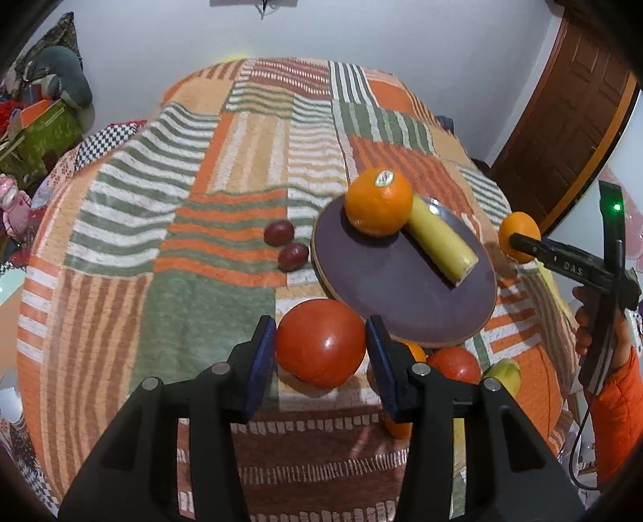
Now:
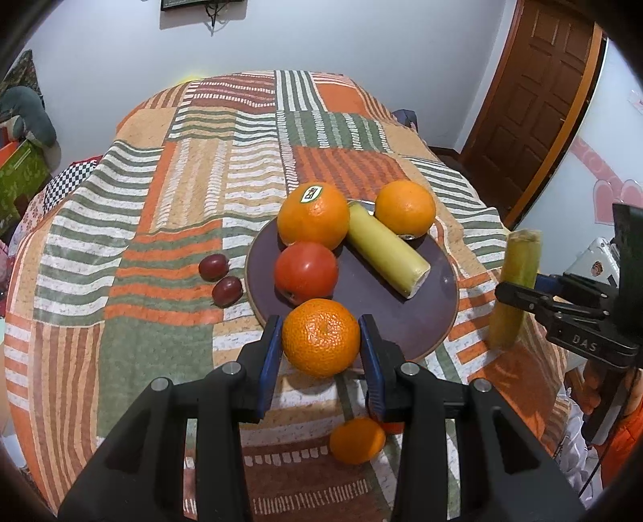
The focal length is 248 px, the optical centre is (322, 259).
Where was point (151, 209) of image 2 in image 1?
[207, 171]
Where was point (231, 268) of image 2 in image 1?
[296, 236]
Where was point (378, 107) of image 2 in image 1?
[424, 111]
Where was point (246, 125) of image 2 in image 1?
[303, 108]
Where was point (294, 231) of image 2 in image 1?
[364, 210]
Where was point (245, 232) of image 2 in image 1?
[309, 205]
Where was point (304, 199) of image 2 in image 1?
[377, 182]
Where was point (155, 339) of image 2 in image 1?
[211, 296]
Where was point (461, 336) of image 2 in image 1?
[495, 328]
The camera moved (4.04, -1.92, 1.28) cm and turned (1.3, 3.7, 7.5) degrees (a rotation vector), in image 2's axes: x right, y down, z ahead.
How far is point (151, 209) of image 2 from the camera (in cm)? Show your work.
In image 1: (207, 171)
Lens distortion: too large to triangulate
Depth by eye ≈ 24.5 cm
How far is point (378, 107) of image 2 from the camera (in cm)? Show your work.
In image 1: (424, 111)
Lens distortion: too large to triangulate
Depth by eye ≈ 55.8 cm
